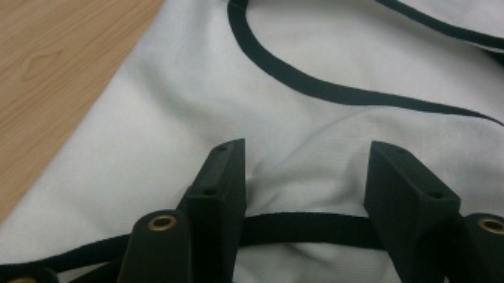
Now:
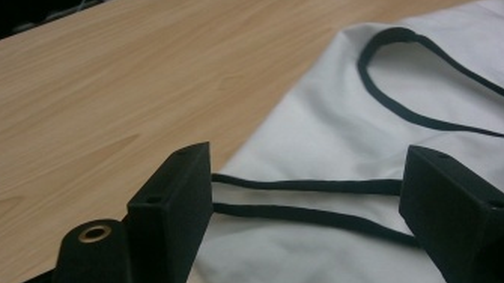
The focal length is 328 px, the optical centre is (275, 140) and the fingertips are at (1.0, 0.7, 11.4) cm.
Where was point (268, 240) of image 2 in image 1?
out of view
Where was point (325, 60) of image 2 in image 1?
[170, 11]
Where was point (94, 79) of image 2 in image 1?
out of view
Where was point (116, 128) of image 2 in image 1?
out of view
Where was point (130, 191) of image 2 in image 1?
out of view
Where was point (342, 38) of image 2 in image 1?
out of view
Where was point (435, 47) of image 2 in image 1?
out of view
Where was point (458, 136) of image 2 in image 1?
[370, 117]
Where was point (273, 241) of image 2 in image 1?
out of view
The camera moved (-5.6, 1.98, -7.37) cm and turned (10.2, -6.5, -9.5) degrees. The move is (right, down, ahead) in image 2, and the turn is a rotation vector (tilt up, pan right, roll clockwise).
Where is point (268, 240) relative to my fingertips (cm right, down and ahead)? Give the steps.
Match in image 1: out of view, so can't triangulate
Depth ≈ 15.9 cm
Right of the camera = (x - centre x) × depth / focal length = (268 - 275) × 15.9 / 328 = -0.3 cm
Down from the camera = (y - centre y) × depth / focal length = (240 - 140) × 15.9 / 328 = 4.8 cm
Offset = (right, down, depth) - fingertips = (-0.3, 4.8, 15.9) - (1.0, 0.7, 11.4) = (-1.3, 4.1, 4.5) cm
Between the fingers? no
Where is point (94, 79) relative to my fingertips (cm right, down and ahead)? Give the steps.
Match in image 1: out of view, so can't triangulate
Depth ≈ 25.3 cm
Right of the camera ≈ -14.1 cm
Down from the camera ≈ -4.8 cm
Offset = (right, down, depth) - fingertips = (-14.1, -4.8, 25.3) - (1.0, 0.7, 11.4) = (-15.1, -5.5, 13.9) cm
Between the fingers? no
